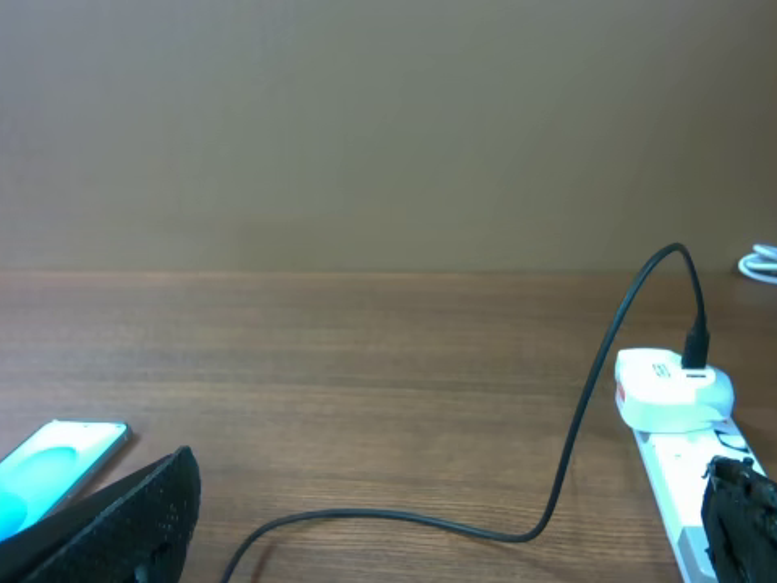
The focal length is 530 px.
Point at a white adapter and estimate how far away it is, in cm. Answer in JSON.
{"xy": [675, 399], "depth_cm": 32.9}
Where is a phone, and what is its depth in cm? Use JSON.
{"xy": [34, 478], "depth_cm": 33.5}
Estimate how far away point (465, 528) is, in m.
0.304
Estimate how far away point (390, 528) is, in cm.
30.7
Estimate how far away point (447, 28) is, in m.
0.534
